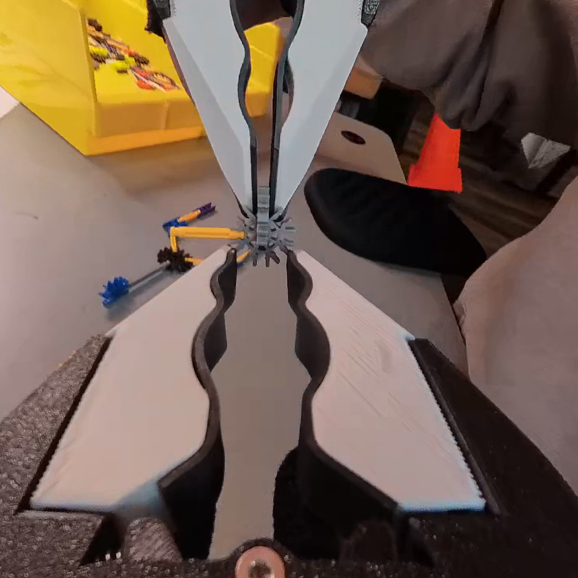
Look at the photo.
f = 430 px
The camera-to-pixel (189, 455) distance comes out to 3 in.
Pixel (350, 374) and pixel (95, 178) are 12 in apart.
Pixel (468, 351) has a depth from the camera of 12 in.
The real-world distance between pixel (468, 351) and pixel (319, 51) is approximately 10 in.
